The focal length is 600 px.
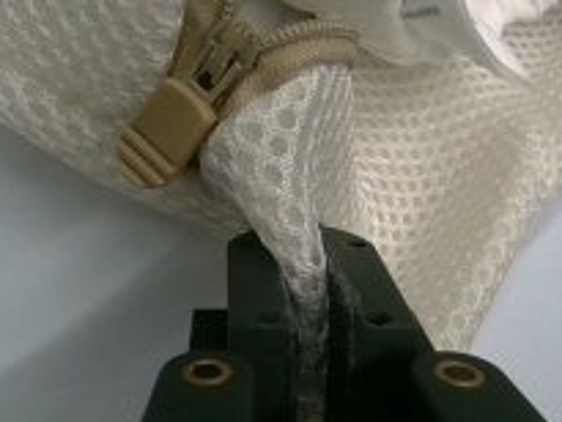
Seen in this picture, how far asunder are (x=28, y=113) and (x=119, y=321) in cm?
4.4

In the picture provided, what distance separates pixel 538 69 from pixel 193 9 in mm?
121

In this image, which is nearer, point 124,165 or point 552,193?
point 124,165

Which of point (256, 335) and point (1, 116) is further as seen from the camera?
point (1, 116)

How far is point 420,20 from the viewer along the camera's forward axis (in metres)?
0.129

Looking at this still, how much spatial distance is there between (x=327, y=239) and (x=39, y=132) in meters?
0.051

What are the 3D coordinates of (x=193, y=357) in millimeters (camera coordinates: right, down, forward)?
(-10, 17, 69)

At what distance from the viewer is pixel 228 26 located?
9.2cm

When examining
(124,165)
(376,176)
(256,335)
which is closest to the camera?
(256,335)

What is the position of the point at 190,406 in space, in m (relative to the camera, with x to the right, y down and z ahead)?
(-0.010, 0.021, 0.061)

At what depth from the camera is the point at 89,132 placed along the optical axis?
9.8 cm

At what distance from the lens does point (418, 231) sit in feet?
0.433

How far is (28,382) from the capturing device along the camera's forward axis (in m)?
0.106

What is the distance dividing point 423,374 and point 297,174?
0.120 ft

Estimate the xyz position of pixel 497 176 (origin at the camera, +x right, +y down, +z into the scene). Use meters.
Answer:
(0.051, -0.008, 0.144)

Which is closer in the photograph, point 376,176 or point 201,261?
point 201,261

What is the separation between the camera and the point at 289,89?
9.3cm

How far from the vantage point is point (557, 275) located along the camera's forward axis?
150 millimetres

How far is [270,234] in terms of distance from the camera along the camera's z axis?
9.0 cm

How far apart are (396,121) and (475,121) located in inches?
0.88

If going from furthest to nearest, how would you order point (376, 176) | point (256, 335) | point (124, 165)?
point (376, 176) → point (124, 165) → point (256, 335)

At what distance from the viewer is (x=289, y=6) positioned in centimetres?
14.5

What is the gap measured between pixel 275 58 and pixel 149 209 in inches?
1.44
